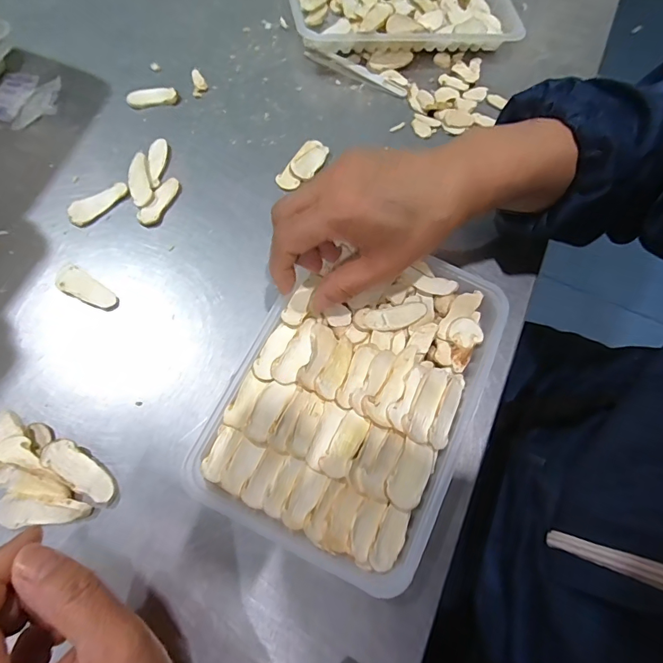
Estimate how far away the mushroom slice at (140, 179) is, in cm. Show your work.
Edge pixels: (135, 154), (145, 206)
Real span ≈ 4.6 cm
Apparent span = √((145 − 135)² + (206 − 154)²) = 53 px
Focal length ≈ 430 px
Depth = focal length × real span / apparent span = 430 × 4.6 / 53 = 37.3 cm
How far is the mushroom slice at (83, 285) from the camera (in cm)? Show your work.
Edge pixels: (58, 274), (117, 304)
Real span ≈ 5.3 cm
Apparent span = √((117 − 58)² + (304 − 274)²) = 66 px
Depth = focal length × real span / apparent span = 430 × 5.3 / 66 = 34.5 cm
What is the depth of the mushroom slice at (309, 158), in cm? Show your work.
Edge pixels: (322, 143), (295, 177)
Real span ≈ 3.9 cm
Apparent span = √((322 − 295)² + (177 − 143)²) = 43 px
Depth = focal length × real span / apparent span = 430 × 3.9 / 43 = 39.0 cm
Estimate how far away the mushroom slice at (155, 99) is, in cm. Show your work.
Edge pixels: (126, 101), (178, 94)
Real span ≈ 5.0 cm
Apparent span = √((178 − 126)² + (101 − 94)²) = 52 px
Depth = focal length × real span / apparent span = 430 × 5.0 / 52 = 41.3 cm
